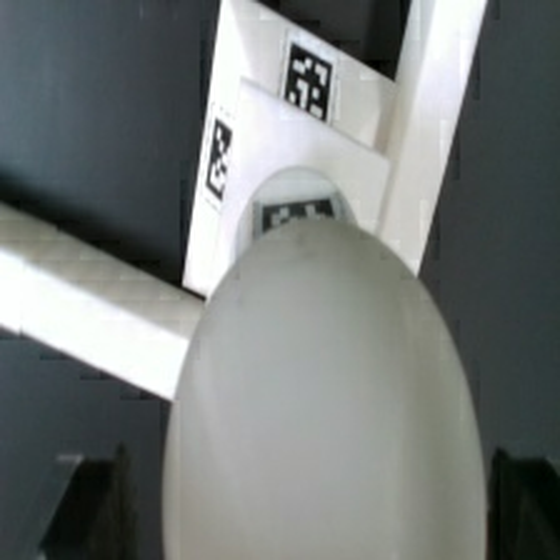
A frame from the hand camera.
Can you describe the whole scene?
A smooth, pale, dome-shaped object fills the lower middle of the view, with dark gripper parts visible at the two bottom corners. Behind it is a white structure with flat panels carrying black-and-white square codes, and white bars extend to the left edge and the top. The background is plain dark grey.
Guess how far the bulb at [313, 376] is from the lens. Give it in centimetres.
6.1 cm
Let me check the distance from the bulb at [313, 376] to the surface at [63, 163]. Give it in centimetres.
17.9 cm
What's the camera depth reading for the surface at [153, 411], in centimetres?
22.3 cm
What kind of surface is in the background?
A plain dark grey surface
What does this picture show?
A large, smooth, rounded whitish object that looks like a light bulb is seen close up, in front of a white structure bearing black-and-white square markers.
